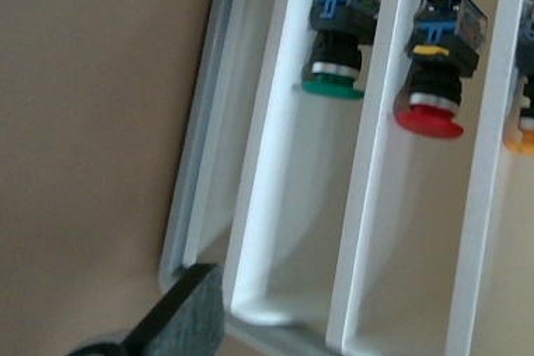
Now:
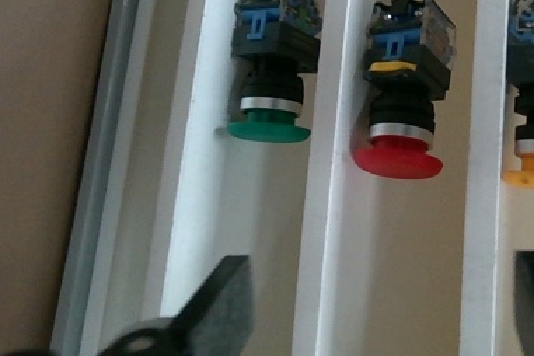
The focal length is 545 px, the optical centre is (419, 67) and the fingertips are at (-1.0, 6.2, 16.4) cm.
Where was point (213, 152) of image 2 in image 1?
[290, 102]
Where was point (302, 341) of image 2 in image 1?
[346, 250]
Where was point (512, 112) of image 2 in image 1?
[520, 95]
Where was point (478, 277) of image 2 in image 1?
[475, 216]
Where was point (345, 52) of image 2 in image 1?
[394, 36]
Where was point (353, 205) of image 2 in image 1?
[392, 153]
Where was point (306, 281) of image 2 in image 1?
[352, 208]
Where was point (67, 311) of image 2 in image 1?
[179, 211]
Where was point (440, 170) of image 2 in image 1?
[461, 134]
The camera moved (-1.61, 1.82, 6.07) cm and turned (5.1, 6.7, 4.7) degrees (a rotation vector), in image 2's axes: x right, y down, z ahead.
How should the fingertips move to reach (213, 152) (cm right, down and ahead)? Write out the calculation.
In image 1: (290, 102)
Lens distortion: small
Without the rotation = (290, 102) rotated by (-5.1, -6.7, -4.7) degrees = (224, 167)
Disparity in y = 167 - 152 = 15 px
Pixels from centre = 167 - 67 = 100 px
Depth = (focal length * move down - pixels from centre * move ahead) / disparity = (545 * 1.82 - 100 * 6.07) / 15 = (991.9 - 607) / 15 = 384.9 / 15 = 25.7 cm
Right of the camera = (x - centre x) * depth / focal length = (213 - 419) * 25.7 / 545 = -9.7 cm
Down from the camera = (y - centre y) * depth / focal length = (152 - 67) * 25.7 / 545 = 4.0 cm
Offset = (right, down, depth) - fingertips = (-9.7, 4.0, 25.7) - (-1.0, 6.2, 16.4) = (-8.7, -2.2, 9.3) cm
Between the fingers? no
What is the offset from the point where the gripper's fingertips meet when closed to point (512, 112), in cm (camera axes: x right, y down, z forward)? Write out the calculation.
In image 1: (520, 95)
Lens distortion: small
Without the rotation = (520, 95) rotated by (-5.1, -6.7, -4.7) degrees = (460, 137)
Disparity in x = 460 - 512 = -52 px
Pixels from centre = 460 - 419 = 41 px
Depth = (focal length * move right - pixels from centre * move ahead) / disparity = (545 * (-1.61) - 41 * 6.07) / (-52) = (-877.45 - 248.87) / (-52) = -1126.32 / (-52) = 21.7 cm
Right of the camera = (x - centre x) * depth / focal length = (512 - 419) * 21.7 / 545 = 3.7 cm
Down from the camera = (y - centre y) * depth / focal length = (112 - 67) * 21.7 / 545 = 1.8 cm
Offset = (right, down, depth) - fingertips = (3.7, 1.8, 21.7) - (-1.0, 6.2, 16.4) = (4.7, -4.4, 5.3) cm
Between the fingers? no
